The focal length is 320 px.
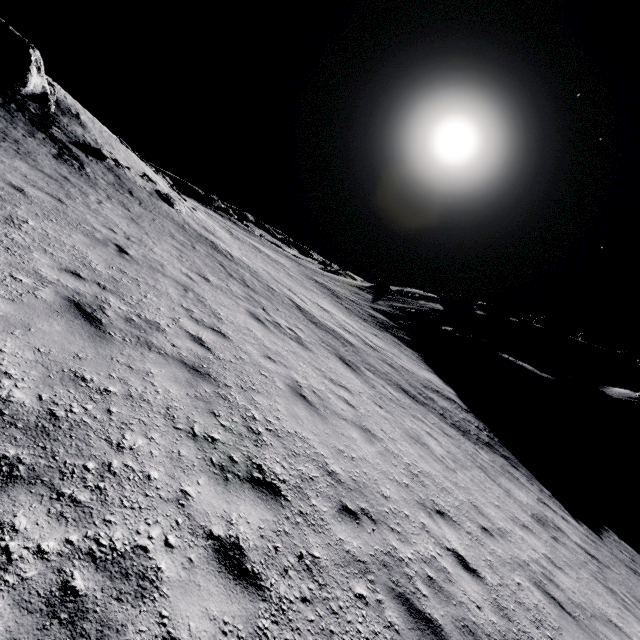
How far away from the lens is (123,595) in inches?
84.8

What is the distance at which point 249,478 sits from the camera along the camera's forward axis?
382 centimetres

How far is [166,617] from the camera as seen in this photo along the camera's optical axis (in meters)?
2.19

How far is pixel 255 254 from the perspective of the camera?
27375 mm

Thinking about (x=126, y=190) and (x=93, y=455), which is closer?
(x=93, y=455)

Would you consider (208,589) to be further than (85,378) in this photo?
No

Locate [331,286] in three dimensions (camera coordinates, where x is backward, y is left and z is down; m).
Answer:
(-43.50, -1.56, -4.55)

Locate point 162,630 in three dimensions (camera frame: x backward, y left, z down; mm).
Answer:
(-2119, 1043, 2056)

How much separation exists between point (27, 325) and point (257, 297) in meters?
9.54

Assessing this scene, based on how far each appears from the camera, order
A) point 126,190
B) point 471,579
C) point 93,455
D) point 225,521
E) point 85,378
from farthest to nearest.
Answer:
point 126,190
point 471,579
point 85,378
point 225,521
point 93,455

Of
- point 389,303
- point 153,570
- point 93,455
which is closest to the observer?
point 153,570

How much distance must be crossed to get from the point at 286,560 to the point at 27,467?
2.39 m

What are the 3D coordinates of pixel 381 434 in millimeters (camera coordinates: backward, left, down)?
(-7891, -1516, 2823)

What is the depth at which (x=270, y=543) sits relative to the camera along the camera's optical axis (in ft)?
10.5

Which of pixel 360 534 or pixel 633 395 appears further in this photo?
pixel 633 395

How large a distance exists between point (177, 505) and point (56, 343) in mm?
2484

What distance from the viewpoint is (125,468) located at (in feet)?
9.73

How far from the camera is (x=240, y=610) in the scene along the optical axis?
8.23ft

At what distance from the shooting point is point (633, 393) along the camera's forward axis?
2880 cm

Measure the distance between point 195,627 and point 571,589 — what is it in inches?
325

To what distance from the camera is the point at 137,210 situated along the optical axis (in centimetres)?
1327

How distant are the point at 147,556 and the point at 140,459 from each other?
938mm

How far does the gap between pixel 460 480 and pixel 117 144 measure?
25.7m
